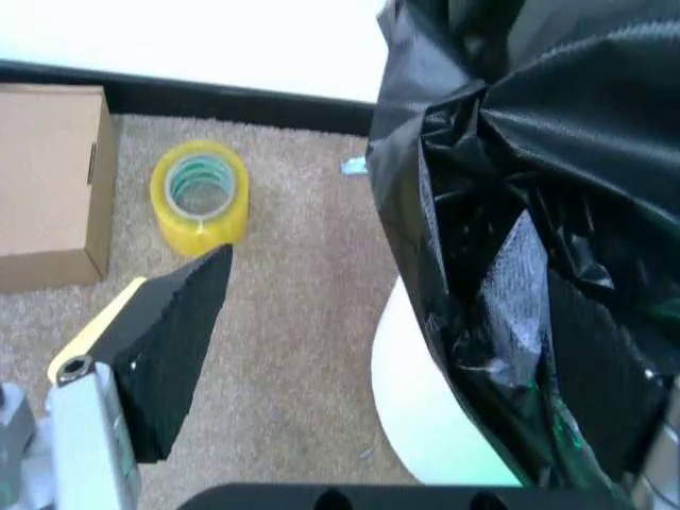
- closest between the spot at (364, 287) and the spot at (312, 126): The spot at (364, 287).
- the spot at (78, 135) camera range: 412 millimeters.
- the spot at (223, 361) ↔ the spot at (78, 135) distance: 272 millimeters.
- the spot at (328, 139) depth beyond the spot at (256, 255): 107 millimeters.
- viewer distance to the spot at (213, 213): 436 millimeters.
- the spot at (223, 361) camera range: 406 millimeters.
